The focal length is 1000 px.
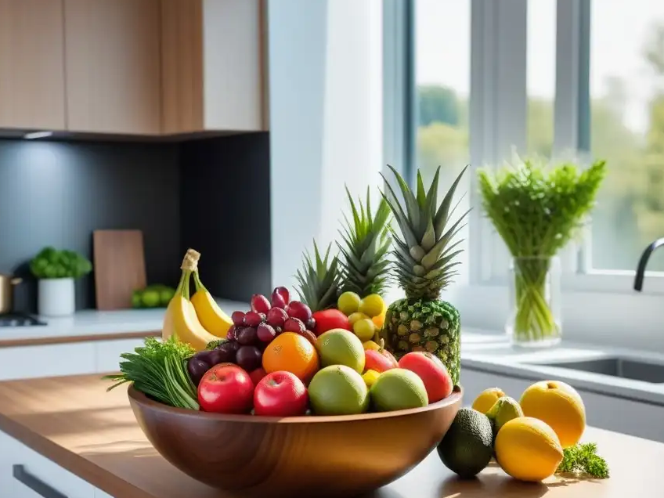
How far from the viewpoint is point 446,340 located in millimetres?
1709

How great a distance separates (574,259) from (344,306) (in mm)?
1951

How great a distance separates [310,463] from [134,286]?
328cm

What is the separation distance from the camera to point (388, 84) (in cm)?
439

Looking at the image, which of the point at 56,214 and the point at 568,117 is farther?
the point at 56,214

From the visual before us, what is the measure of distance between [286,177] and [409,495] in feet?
9.07

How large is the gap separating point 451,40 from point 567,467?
2955 millimetres

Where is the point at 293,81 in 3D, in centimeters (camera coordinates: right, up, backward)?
(-15, 67, -400)

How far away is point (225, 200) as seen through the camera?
4270 millimetres

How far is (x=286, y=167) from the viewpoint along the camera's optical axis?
3981 millimetres

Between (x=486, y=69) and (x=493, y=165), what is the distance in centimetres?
38

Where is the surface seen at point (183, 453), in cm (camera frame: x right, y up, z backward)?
(-18, -25, -123)

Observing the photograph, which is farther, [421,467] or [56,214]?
[56,214]

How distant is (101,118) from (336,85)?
37.8 inches

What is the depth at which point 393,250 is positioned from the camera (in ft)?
5.79

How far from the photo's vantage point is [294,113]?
13.1 feet

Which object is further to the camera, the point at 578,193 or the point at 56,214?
the point at 56,214

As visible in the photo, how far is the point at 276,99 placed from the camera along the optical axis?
395cm

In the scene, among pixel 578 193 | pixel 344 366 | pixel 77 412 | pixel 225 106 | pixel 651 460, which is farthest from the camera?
pixel 225 106

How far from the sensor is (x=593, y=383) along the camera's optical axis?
2.47 m

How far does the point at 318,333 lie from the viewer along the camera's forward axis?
1.52 m

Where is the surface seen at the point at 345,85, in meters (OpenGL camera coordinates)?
(0.06, 0.68, -4.16)

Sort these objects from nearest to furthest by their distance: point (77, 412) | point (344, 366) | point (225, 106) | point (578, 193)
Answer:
point (344, 366)
point (77, 412)
point (578, 193)
point (225, 106)
